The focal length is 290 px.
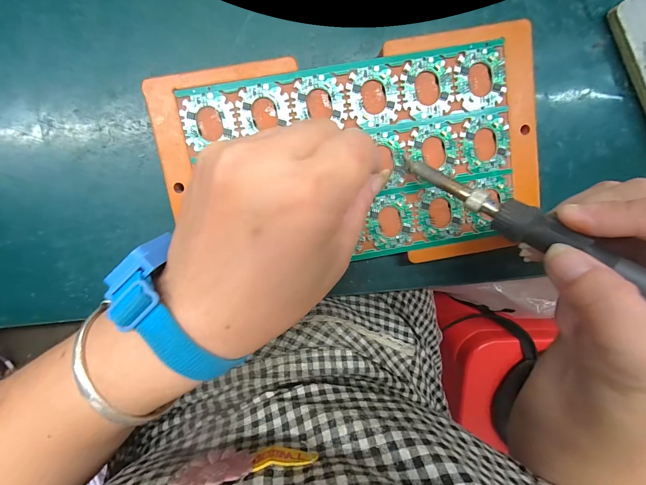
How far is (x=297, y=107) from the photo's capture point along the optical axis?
18.0 centimetres

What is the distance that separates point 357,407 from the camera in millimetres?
193

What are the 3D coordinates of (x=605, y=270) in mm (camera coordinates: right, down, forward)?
(117, 11, 121)

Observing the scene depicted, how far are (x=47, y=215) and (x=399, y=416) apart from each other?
266 millimetres

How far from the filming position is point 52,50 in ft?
0.597

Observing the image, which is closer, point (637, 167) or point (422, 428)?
point (422, 428)

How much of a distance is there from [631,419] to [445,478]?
0.390ft

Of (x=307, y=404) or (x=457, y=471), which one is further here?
(x=307, y=404)

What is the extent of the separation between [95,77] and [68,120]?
0.033 m

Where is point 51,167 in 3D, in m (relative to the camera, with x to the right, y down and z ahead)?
(-0.177, -0.049, 0.191)

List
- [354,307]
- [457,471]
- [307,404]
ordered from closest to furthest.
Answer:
[457,471]
[307,404]
[354,307]

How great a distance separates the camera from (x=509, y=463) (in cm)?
18.7

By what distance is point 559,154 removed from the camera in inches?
8.29

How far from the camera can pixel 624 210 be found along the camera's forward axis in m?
0.118

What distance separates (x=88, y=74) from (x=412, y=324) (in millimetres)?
335

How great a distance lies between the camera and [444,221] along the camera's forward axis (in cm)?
19.7

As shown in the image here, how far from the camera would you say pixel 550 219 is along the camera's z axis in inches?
5.37

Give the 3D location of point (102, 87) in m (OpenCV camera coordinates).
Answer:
(-0.140, -0.098, 0.186)

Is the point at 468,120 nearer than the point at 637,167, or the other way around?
the point at 468,120

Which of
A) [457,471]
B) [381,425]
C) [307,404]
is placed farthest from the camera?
[307,404]

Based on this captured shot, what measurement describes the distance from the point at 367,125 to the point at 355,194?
90mm

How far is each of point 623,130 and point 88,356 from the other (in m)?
0.356

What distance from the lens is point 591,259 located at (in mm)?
125
